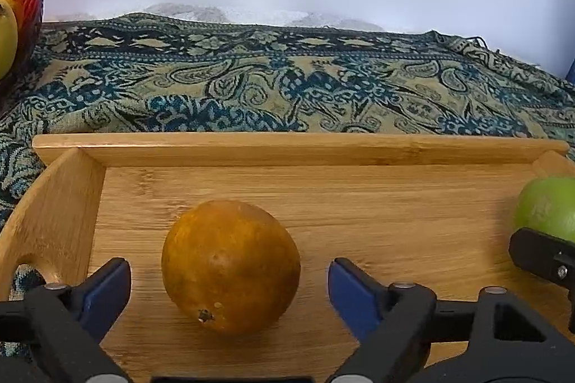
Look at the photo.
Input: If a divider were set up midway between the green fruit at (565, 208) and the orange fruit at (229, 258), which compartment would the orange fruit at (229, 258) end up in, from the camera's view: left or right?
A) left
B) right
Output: A) left
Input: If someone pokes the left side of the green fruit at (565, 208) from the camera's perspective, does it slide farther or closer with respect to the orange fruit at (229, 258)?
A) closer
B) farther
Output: B) farther
